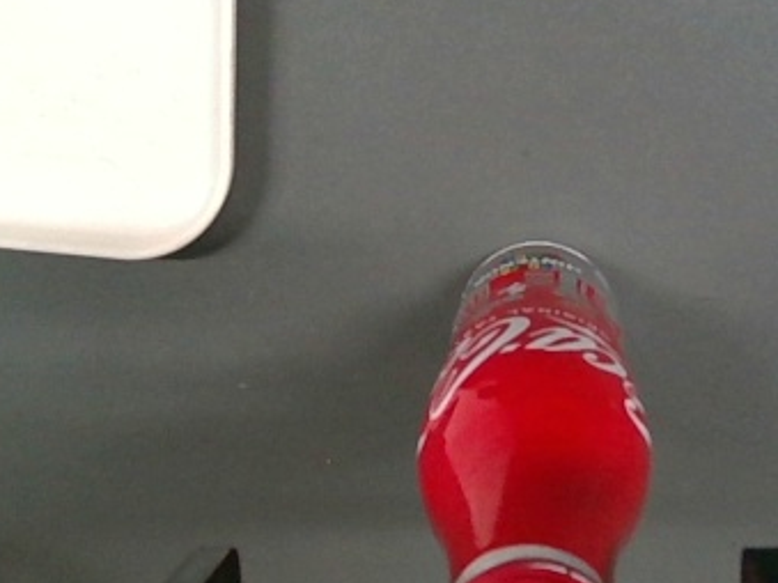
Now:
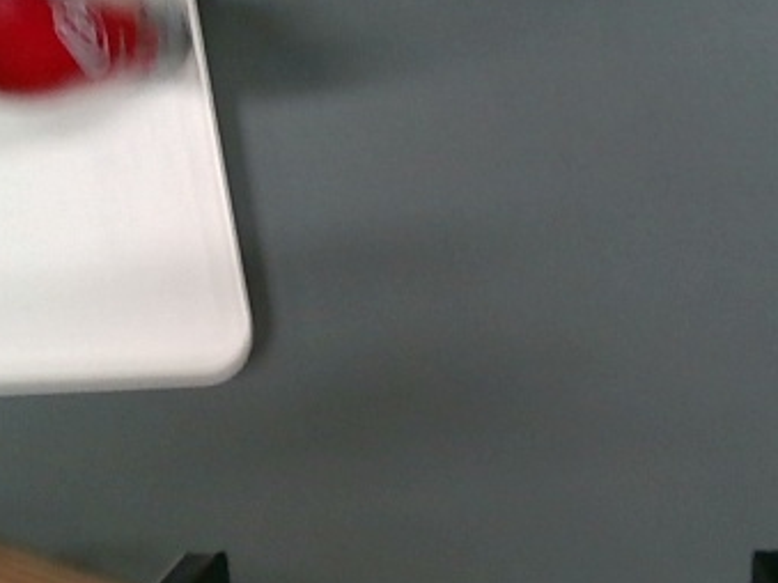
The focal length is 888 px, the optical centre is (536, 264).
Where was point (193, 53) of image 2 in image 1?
out of view
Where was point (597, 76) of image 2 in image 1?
out of view
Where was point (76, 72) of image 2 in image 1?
out of view
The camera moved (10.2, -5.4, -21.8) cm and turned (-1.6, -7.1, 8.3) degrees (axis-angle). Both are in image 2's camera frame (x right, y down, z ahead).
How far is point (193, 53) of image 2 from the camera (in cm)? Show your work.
In image 1: out of view, so can't triangulate
Estimated depth ≈ 47.0 cm
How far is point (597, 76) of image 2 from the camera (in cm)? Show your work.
In image 1: out of view, so can't triangulate
Estimated depth ≈ 46.1 cm
